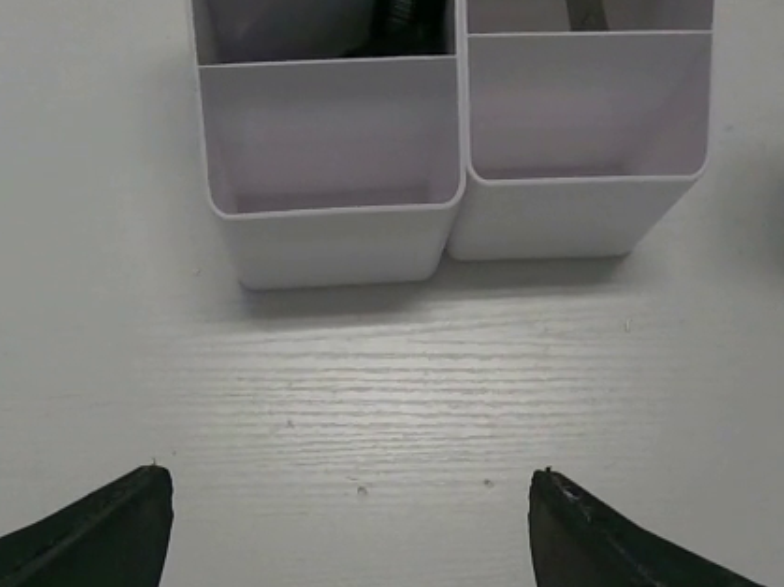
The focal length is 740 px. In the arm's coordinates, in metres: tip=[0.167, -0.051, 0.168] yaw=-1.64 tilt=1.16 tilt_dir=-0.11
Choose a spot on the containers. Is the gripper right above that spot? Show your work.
Containers: at (332, 229)
Going straight down, the gripper lands at: (332, 547)
Error right in the picture ≈ -0.004 m
Error up in the picture ≈ 0.113 m
Picture right, in the arm's axes = (cos(yaw), sin(yaw)) = (cos(-1.64), sin(-1.64)) = (-0.069, -0.998)
Picture up, in the arm's axes = (-sin(yaw), cos(yaw)) = (0.998, -0.069)
Move = error right * picture right + error up * picture up = -0.004 * (-0.069, -0.998) + 0.113 * (0.998, -0.069) = (0.113, -0.004) m
Goal = tip + move = (0.167, -0.051) + (0.113, -0.004) = (0.280, -0.055) m
Length of the move = sqrt(0.113^2 + (-0.004)^2) = 0.113 m
Lined up (within 0.02 m)? 0.113 >= 0.02, so no
